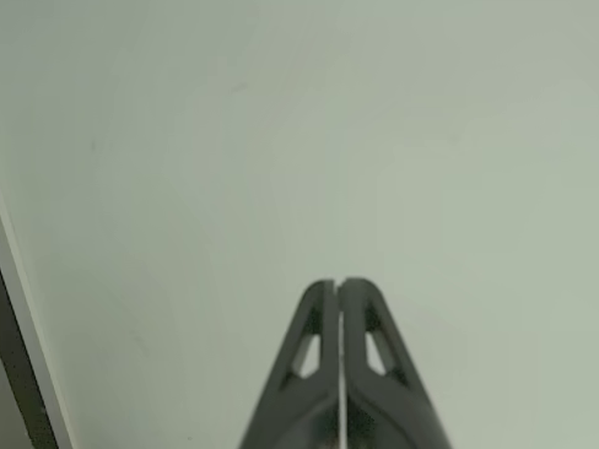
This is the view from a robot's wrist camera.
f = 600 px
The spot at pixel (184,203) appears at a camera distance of 73.6 centimetres.
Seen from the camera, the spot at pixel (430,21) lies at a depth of 61.5 centimetres.
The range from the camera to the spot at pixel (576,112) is 64.4 centimetres.
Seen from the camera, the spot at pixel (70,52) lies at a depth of 66.2 centimetres.
